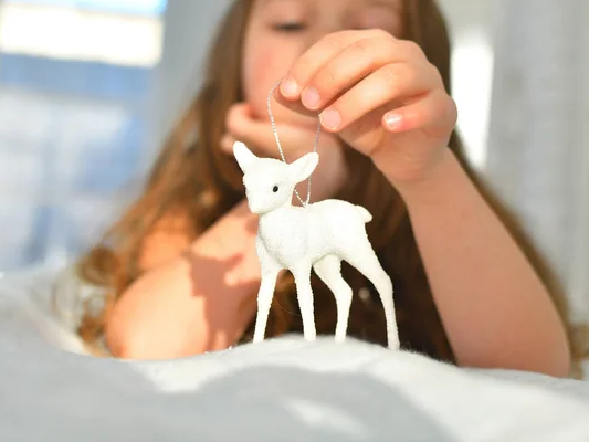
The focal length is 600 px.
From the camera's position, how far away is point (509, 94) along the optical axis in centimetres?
149

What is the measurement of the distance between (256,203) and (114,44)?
8.08 feet

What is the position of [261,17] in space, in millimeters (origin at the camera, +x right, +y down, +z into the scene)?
(-33, -204, 604)

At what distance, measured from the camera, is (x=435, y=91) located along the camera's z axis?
14.4 inches

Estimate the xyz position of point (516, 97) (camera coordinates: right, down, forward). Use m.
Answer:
(0.55, -0.31, 1.49)

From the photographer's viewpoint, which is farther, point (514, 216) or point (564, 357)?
point (514, 216)

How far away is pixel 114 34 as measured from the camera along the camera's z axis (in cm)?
254

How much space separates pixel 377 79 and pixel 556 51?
1.29m

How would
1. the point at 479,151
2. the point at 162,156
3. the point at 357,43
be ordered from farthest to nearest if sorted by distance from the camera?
the point at 479,151 > the point at 162,156 > the point at 357,43

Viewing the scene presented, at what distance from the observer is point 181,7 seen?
97.0 inches

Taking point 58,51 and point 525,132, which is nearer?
point 525,132

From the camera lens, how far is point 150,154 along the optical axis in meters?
2.43

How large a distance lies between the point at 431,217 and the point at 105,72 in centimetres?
239

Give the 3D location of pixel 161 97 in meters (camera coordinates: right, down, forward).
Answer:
(-0.56, -0.52, 2.57)

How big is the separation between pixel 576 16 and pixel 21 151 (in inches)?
82.3

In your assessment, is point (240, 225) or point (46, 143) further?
point (46, 143)

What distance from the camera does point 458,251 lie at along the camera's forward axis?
44cm

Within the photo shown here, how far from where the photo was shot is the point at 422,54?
380 millimetres

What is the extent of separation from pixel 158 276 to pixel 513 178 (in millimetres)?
1182

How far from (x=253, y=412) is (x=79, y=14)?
2.59 metres

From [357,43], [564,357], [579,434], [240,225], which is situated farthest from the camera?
[240,225]

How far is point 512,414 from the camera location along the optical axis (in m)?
0.24

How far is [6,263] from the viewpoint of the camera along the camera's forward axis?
238cm
